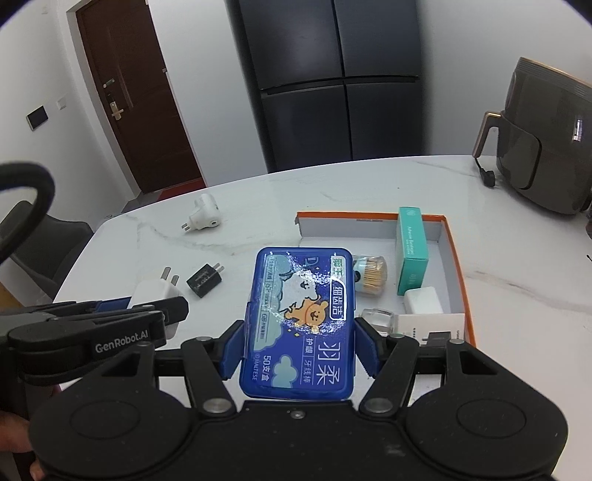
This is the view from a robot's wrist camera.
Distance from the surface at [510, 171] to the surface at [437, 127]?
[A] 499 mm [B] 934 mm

[B] 934 mm

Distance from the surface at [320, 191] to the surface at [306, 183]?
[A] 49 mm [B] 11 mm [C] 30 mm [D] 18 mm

[A] 49 mm

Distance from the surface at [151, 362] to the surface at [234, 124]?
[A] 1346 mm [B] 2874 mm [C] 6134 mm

[A] 1346 mm

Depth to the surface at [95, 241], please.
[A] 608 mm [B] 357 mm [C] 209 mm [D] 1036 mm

[A] 608 mm

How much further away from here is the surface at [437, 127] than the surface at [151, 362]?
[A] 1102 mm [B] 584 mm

[A] 1102 mm

